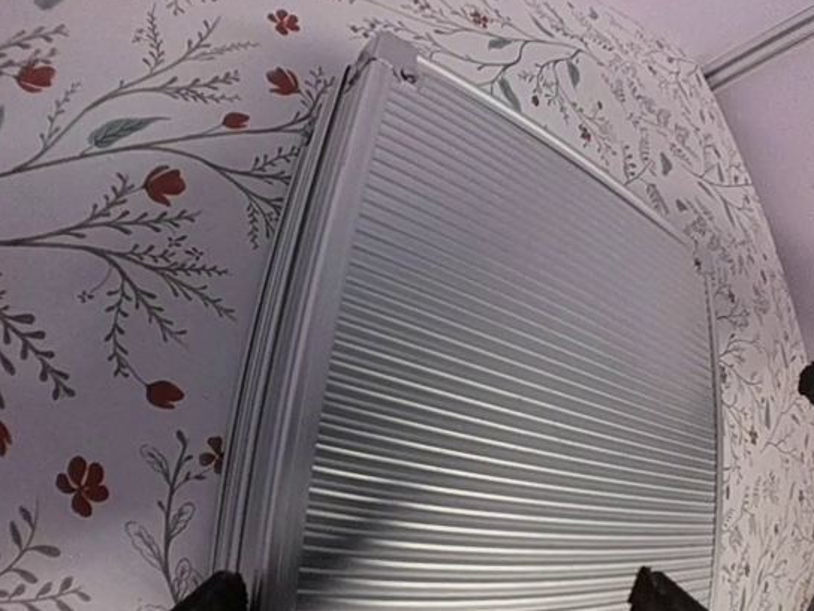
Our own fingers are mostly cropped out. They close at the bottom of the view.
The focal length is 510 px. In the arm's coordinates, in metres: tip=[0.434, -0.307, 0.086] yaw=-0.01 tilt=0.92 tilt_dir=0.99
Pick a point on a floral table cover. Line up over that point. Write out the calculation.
Floral table cover: at (136, 120)
Going straight down, the gripper lands at: (385, 587)
Offset right in the picture ≈ -0.080 m
Offset up in the picture ≈ 0.148 m
Picture right, in the arm's axes = (cos(yaw), sin(yaw)) = (cos(-0.01), sin(-0.01)) = (1.000, -0.010)
Picture up, in the arm's axes = (-sin(yaw), cos(yaw)) = (0.010, 1.000)
Move = offset right * picture right + offset up * picture up = -0.080 * (1.000, -0.010) + 0.148 * (0.010, 1.000) = (-0.079, 0.149) m
Goal = tip + move = (0.434, -0.307) + (-0.079, 0.149) = (0.355, -0.158) m
Length of the move = sqrt((-0.079)^2 + 0.149^2) = 0.169 m
Already lined up (within 0.02 m)? 0.169 >= 0.02, so no
